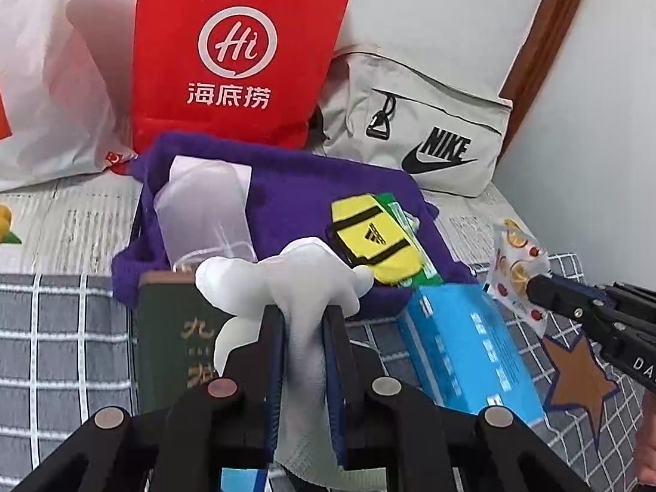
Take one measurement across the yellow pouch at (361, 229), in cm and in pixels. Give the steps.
Physical size ≈ 10.7 cm
Opposite edges: (335, 202), (407, 278)
Size in the image = sqrt((407 - 335)^2 + (278 - 202)^2) = 105 px
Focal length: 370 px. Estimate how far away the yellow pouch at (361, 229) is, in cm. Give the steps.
Distance from the camera = focal length * physical size / size in the image = 370 * 10.7 / 105 = 37.7 cm
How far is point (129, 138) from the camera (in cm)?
42.7
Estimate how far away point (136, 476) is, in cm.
5.7
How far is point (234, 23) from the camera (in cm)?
34.0
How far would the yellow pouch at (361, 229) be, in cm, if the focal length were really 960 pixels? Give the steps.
Distance from the camera = focal length * physical size / size in the image = 960 * 10.7 / 105 = 97.8 cm
